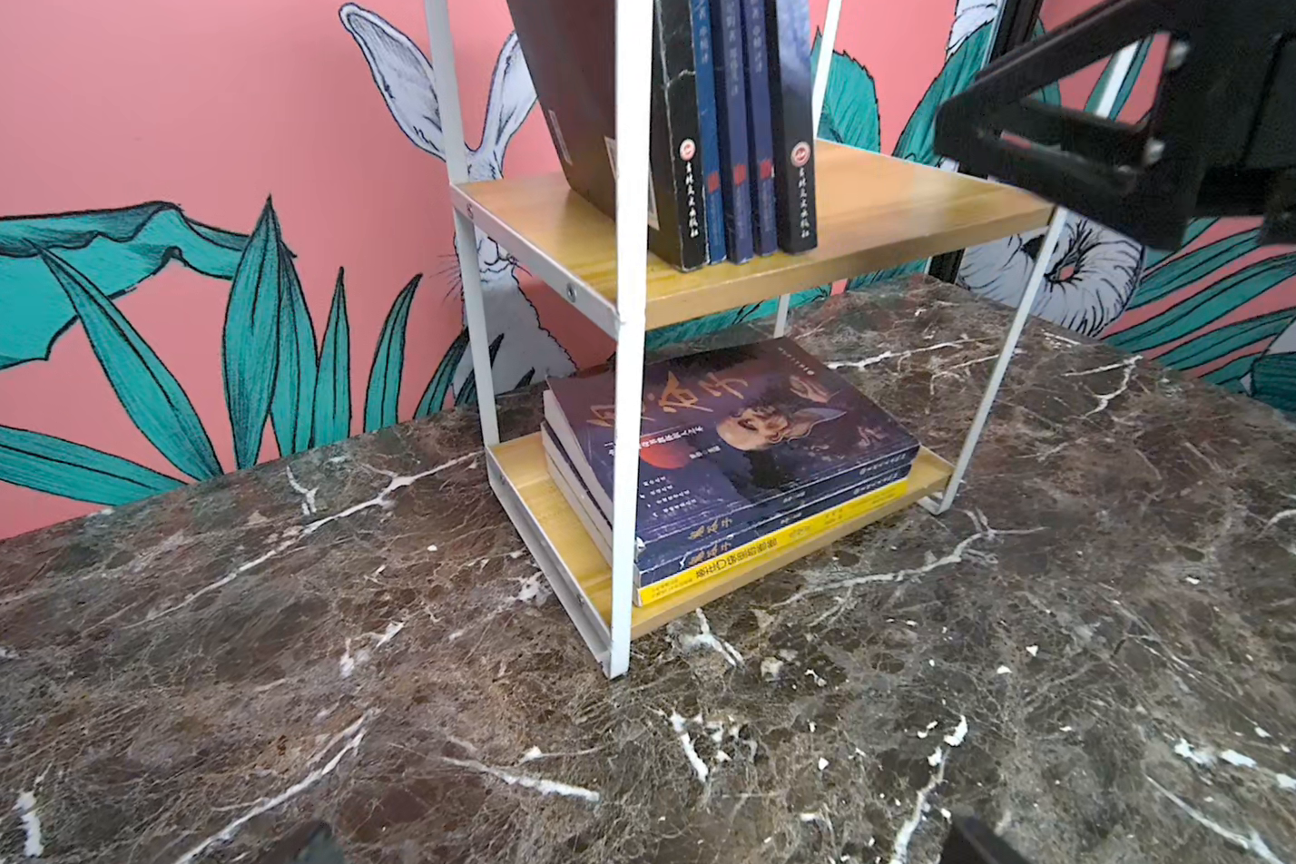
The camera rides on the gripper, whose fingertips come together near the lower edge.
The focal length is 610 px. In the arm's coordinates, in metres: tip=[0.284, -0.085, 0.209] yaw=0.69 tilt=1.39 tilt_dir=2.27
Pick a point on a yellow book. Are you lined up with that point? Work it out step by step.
Yellow book: at (772, 546)
Where the gripper would land if it went straight down: below the picture
Offset right in the picture ≈ 0.086 m
Offset up in the picture ≈ 0.240 m
Picture right, in the arm's axes = (cos(yaw), sin(yaw)) = (cos(0.69), sin(0.69)) = (0.771, 0.637)
Picture up, in the arm's axes = (-sin(yaw), cos(yaw)) = (-0.637, 0.771)
Move = offset right × picture right + offset up × picture up = 0.086 × (0.771, 0.637) + 0.240 × (-0.637, 0.771) = (-0.087, 0.240) m
Goal = tip + move = (0.284, -0.085) + (-0.087, 0.240) = (0.197, 0.155) m
Distance to move = √((-0.087)² + 0.240²) = 0.255 m
Lined up (within 0.02 m)? 0.255 ≥ 0.02, so no
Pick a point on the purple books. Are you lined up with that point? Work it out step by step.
Purple books: at (745, 437)
Where the gripper would land if it went straight down: below the picture
Offset right in the picture ≈ 0.074 m
Offset up in the picture ≈ 0.298 m
Picture right, in the arm's axes = (cos(yaw), sin(yaw)) = (cos(0.69), sin(0.69)) = (0.771, 0.637)
Picture up, in the arm's axes = (-sin(yaw), cos(yaw)) = (-0.637, 0.771)
Move = offset right × picture right + offset up × picture up = 0.074 × (0.771, 0.637) + 0.298 × (-0.637, 0.771) = (-0.133, 0.277) m
Goal = tip + move = (0.284, -0.085) + (-0.133, 0.277) = (0.151, 0.192) m
Distance to move = √((-0.133)² + 0.277²) = 0.307 m
Lined up (within 0.02 m)? 0.307 ≥ 0.02, so no
